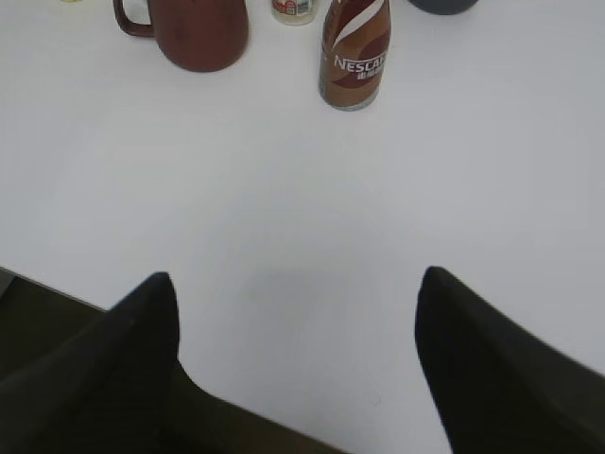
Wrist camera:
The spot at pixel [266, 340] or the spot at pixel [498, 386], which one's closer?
the spot at pixel [498, 386]
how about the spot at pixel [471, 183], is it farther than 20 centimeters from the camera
yes
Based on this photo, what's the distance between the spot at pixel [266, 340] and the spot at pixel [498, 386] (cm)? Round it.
27 centimeters
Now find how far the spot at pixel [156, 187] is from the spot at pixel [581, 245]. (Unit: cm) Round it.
34 centimeters
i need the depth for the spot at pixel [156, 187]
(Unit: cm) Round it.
39 centimeters
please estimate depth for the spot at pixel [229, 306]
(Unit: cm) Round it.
34 centimeters
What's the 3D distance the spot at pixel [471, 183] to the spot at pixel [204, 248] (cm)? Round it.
23 centimeters
